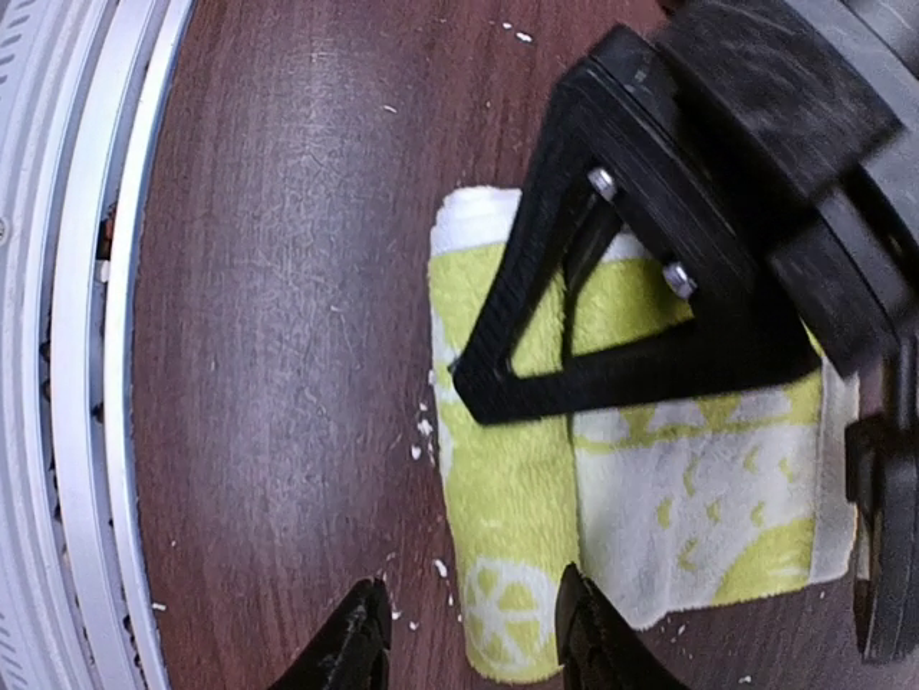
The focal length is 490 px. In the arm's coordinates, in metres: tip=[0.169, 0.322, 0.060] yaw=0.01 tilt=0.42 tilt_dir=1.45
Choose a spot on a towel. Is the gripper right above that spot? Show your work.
Towel: pixel (704, 502)
Where the gripper would land: (470, 567)
Gap right in the picture ≈ 0.073 m
Gap up in the picture ≈ 0.004 m
Picture right, in the arm's axes = (cos(yaw), sin(yaw)) = (cos(0.01), sin(0.01)) = (1.000, 0.010)
Picture up, in the arm's axes = (-sin(yaw), cos(yaw)) = (-0.010, 1.000)
Move = gap right × picture right + gap up × picture up = 0.073 × (1.000, 0.010) + 0.004 × (-0.010, 1.000) = (0.073, 0.005) m
New position = tip + move = (0.169, 0.322) + (0.073, 0.005) = (0.242, 0.327) m
Distance to move = √(0.073² + 0.005²) = 0.073 m
Lined up (within 0.02 m)? 0.073 ≥ 0.02, so no
